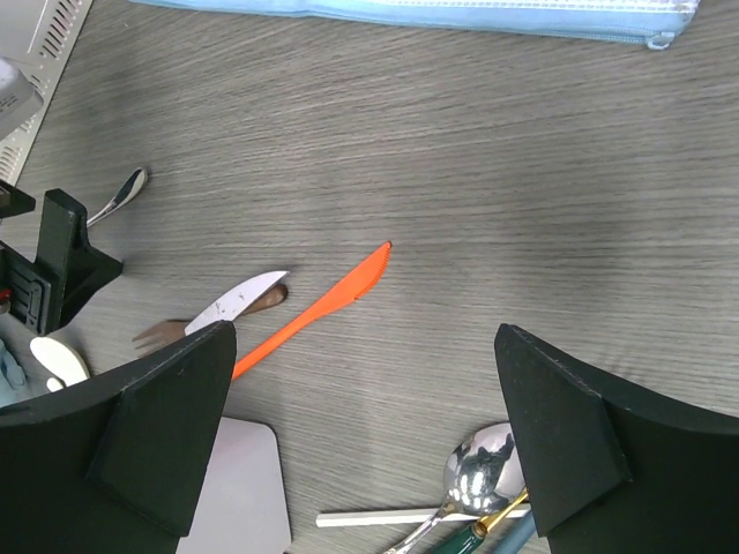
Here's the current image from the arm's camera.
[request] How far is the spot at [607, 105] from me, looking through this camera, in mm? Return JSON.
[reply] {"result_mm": 177}
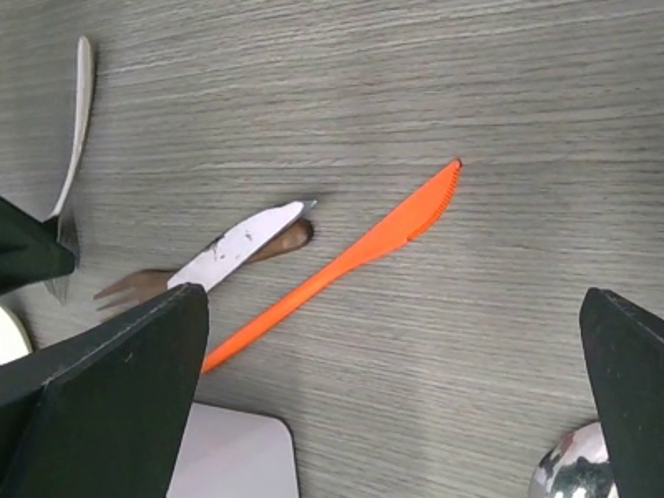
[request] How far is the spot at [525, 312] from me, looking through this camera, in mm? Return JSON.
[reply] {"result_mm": 231}
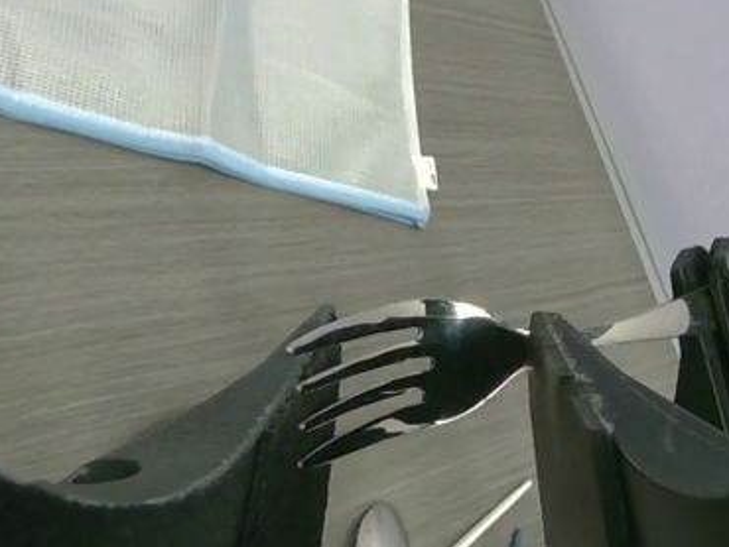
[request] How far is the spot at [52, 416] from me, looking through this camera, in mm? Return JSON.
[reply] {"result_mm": 360}
